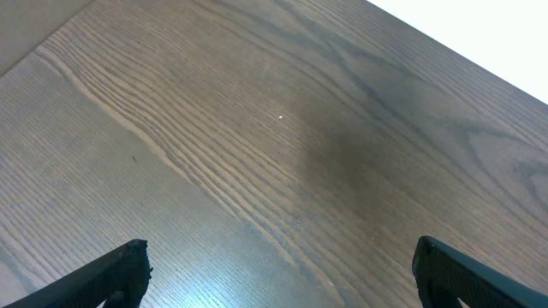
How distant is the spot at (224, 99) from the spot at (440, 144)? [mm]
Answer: 275 mm
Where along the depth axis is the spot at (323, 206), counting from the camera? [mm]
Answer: 319 mm
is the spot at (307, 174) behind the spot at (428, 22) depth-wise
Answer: Nope
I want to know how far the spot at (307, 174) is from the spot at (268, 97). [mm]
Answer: 111 mm
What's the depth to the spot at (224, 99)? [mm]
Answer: 356 mm
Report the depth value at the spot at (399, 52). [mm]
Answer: 376 mm
